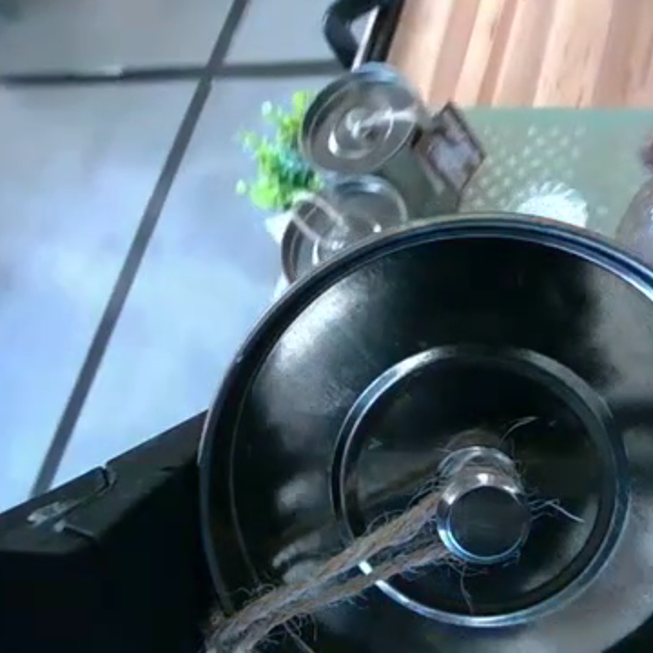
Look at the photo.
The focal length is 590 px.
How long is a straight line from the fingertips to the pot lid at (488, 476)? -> The fingertips are 1.4 inches from the pot lid at (488, 476).
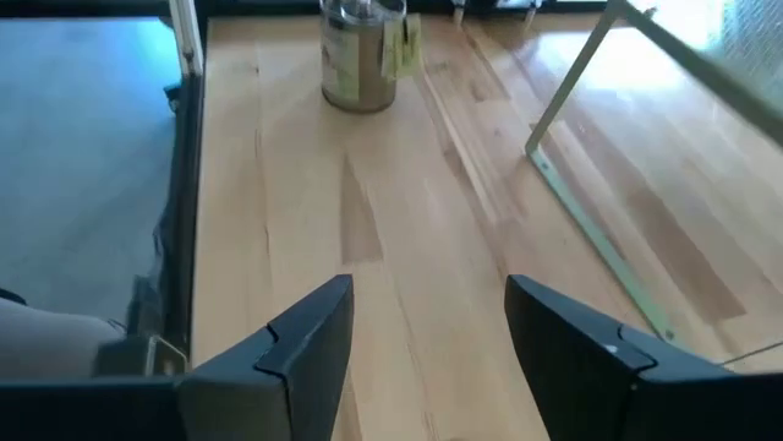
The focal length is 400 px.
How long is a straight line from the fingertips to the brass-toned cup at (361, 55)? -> The fingertips are 11.4 inches from the brass-toned cup at (361, 55).
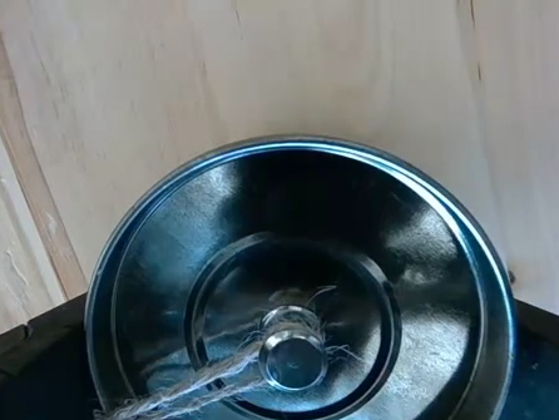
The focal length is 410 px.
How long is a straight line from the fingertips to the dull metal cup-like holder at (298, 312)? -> The fingertips are 1.2 inches from the dull metal cup-like holder at (298, 312).
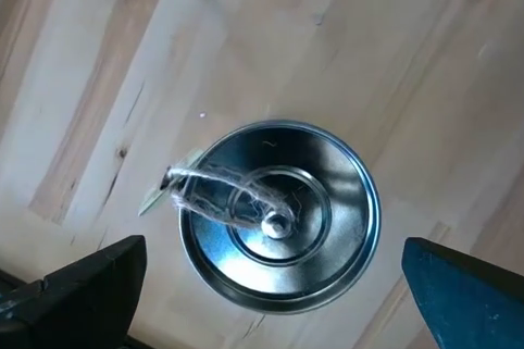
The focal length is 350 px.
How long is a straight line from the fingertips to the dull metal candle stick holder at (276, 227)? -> The fingertips are 0.9 inches from the dull metal candle stick holder at (276, 227).
